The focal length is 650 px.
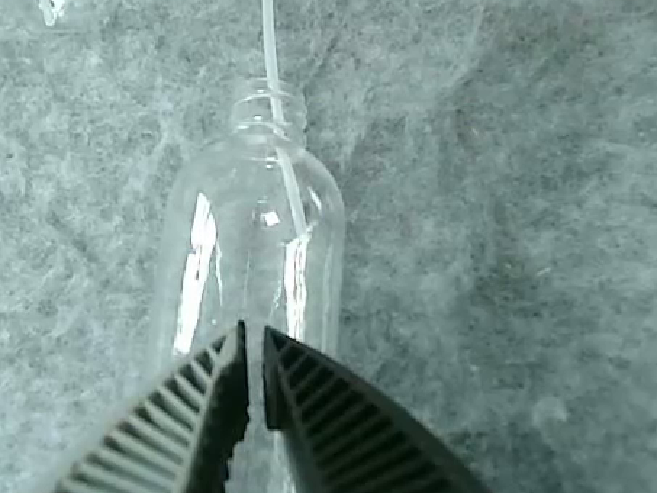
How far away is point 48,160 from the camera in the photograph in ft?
0.718

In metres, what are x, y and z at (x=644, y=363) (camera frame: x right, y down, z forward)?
(0.084, 0.031, 0.176)

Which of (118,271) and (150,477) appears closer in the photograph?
(150,477)

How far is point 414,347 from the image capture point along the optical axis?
0.608ft

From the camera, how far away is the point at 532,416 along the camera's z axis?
177mm

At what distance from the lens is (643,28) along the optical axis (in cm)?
20.1

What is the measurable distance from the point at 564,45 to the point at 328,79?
0.073 meters

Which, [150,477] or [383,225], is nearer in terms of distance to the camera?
[150,477]

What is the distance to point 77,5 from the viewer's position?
0.233 meters

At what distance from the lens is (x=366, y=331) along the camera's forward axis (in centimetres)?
18.8

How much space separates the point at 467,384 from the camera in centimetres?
18.1

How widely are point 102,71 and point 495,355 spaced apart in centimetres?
15.9

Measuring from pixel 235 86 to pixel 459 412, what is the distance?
0.405 feet

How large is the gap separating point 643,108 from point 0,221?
0.669 ft

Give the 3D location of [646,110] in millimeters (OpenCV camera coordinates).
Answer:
(92, -39, 194)

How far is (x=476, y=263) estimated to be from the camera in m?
0.190

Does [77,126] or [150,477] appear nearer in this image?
[150,477]

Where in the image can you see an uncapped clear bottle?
(257, 234)
